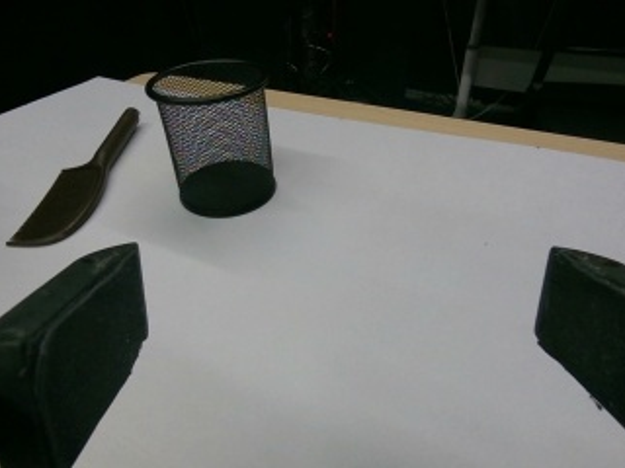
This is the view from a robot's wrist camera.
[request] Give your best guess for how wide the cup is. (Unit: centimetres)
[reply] 7.3
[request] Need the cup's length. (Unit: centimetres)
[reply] 12.7
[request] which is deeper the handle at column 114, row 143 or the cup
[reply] handle
